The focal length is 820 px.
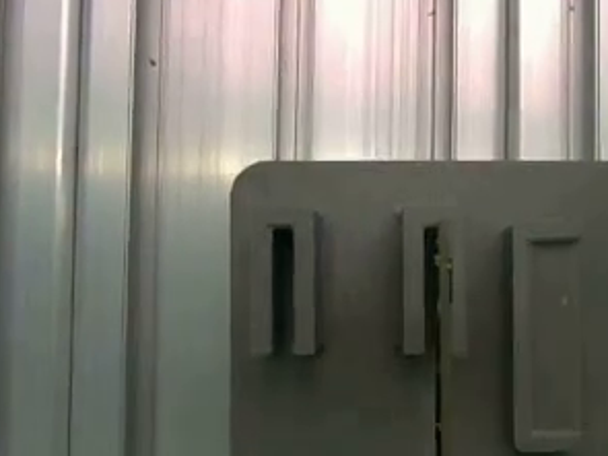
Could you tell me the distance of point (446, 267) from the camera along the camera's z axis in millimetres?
192

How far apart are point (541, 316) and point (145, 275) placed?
10.7 centimetres

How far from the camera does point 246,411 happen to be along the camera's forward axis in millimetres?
218

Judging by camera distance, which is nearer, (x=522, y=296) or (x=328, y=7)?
(x=522, y=296)

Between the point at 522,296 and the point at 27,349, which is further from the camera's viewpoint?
the point at 27,349

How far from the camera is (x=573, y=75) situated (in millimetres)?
224

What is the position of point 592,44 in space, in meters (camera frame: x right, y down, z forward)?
(0.081, -0.052, 0.224)

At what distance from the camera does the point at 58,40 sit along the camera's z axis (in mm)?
235

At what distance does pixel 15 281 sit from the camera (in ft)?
0.759

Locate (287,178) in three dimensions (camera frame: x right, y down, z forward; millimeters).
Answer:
(-4, -13, 220)

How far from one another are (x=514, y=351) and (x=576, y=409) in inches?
0.84

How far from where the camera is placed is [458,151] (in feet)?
0.734

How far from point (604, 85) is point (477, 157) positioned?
1.63 inches

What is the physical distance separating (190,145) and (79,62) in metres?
0.039

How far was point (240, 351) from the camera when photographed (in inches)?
8.64

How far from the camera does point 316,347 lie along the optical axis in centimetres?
20.2

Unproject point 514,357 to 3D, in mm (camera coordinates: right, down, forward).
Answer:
(54, 33, 204)

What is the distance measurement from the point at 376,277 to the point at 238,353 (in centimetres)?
4.2

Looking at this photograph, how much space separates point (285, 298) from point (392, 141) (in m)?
0.053

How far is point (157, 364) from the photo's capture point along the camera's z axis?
226mm
